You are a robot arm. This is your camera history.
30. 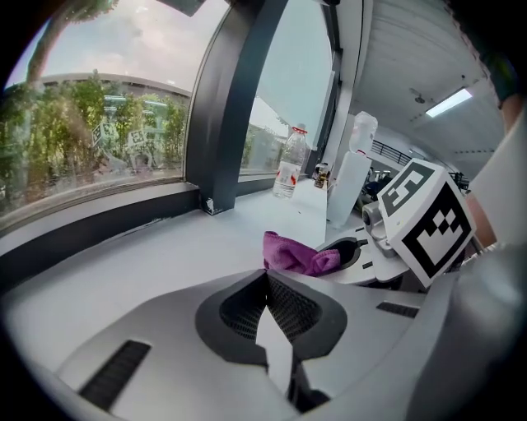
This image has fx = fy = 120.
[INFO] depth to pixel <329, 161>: 220.5 cm.
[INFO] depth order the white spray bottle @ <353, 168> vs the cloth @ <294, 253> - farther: The white spray bottle.
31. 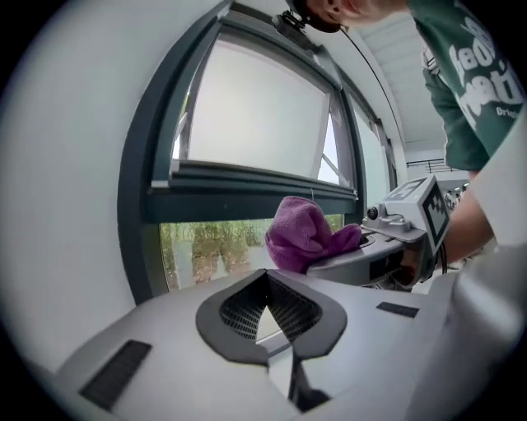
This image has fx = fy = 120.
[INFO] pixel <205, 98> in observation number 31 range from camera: 37.9 cm.
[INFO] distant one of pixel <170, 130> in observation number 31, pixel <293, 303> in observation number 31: Pixel <170, 130> in observation number 31.
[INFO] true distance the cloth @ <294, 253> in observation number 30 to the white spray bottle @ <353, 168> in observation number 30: 150.2 cm.
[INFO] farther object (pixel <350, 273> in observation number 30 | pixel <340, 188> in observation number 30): Pixel <340, 188> in observation number 30.
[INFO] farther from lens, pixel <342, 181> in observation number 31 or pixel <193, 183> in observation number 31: Pixel <342, 181> in observation number 31.
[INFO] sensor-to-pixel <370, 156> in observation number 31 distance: 101.1 cm.
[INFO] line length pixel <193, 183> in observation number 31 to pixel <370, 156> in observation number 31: 157.0 cm.
